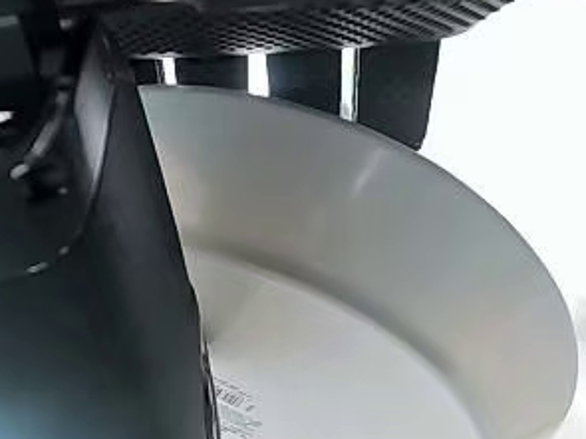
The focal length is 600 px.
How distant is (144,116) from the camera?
0.215 feet

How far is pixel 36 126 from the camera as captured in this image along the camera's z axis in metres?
0.052

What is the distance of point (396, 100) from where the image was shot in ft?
0.477

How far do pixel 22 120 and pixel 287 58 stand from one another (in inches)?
3.53

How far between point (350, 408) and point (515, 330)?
3.9 cm

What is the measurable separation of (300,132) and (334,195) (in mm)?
15

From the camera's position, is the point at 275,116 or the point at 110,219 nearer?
the point at 110,219

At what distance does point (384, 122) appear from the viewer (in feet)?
0.489

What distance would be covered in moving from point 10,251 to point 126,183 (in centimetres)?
1.3

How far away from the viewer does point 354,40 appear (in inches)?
2.96

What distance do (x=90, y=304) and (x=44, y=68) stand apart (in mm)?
23

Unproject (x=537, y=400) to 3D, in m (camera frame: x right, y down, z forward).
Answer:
(0.053, 0.040, 0.137)

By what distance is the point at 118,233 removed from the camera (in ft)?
0.192

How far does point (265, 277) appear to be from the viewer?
115mm

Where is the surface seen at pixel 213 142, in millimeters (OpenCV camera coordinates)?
(-16, -16, 121)

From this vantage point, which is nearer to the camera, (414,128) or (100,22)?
(100,22)

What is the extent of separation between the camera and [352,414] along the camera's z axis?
0.140 meters

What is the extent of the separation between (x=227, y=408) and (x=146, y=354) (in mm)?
92

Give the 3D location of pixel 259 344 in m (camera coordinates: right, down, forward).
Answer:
(-0.008, 0.028, 0.130)

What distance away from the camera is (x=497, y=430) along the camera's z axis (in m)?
0.133

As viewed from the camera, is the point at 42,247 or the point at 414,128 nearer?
the point at 42,247
